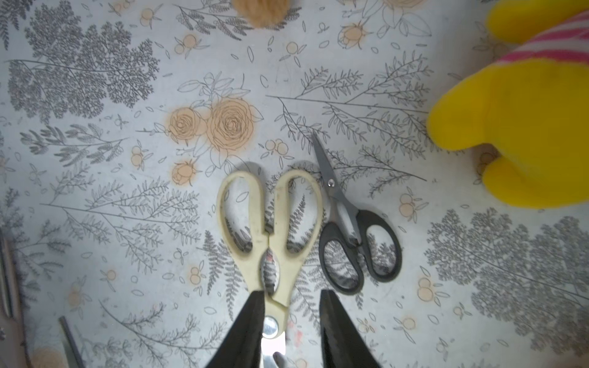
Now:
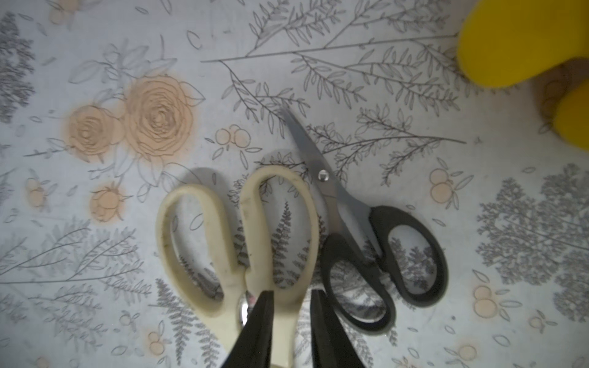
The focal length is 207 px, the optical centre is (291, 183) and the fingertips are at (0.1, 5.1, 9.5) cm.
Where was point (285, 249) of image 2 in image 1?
[297, 227]
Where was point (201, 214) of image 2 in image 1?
[246, 192]
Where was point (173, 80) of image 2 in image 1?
[245, 103]
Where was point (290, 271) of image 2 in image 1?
[297, 243]
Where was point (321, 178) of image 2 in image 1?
[329, 184]
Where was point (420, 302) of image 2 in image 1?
[382, 281]
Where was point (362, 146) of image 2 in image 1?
[359, 169]
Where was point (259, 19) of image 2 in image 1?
[308, 77]
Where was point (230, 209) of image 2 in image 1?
[266, 193]
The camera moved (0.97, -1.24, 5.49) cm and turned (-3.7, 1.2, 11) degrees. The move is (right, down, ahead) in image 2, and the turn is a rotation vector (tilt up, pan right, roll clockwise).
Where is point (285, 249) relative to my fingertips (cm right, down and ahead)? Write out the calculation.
Match in image 1: (297, 227)
Lens distortion: small
With the camera's turn undone = (297, 227) rotated by (3.7, -1.2, -11) degrees = (300, 212)
Disparity in y = 212 − 249 = -37 px
Pixels from centre = 212 − 183 = 29 px
Depth = (focal length × move down − pixels from centre × move ahead) ÷ disparity = (207 × (-1.24) − 29 × 5.49) ÷ (-37) = (-256.68 − 159.21) ÷ (-37) = -415.89 ÷ (-37) = 11.2 cm
Right of the camera ≈ -0.3 cm
Down from the camera ≈ 3.3 cm
Offset = (right, down, depth) − fingertips = (-0.3, 3.3, 11.2) − (0.1, 5.1, 9.5) = (-0.4, -1.8, 1.7) cm
Between the fingers? no
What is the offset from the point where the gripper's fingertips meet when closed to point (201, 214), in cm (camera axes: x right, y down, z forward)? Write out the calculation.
Match in image 1: (246, 192)
Lens distortion: small
With the camera's turn undone = (246, 192) rotated by (3.7, -1.2, -11) degrees = (243, 188)
Disparity in x = 243 − 201 = 42 px
Pixels from centre = 243 − 291 = -48 px
Depth = (focal length × move right − pixels from centre × move ahead) ÷ disparity = (207 × 0.97 − (-48) × 5.49) ÷ 42 = (200.79 − (-263.52)) ÷ 42 = 464.31 ÷ 42 = 11.1 cm
Right of the camera ≈ -4.8 cm
Down from the camera ≈ 1.5 cm
Offset = (right, down, depth) − fingertips = (-4.8, 1.5, 11.1) − (0.1, 5.1, 9.5) = (-4.9, -3.6, 1.6) cm
Between the fingers? no
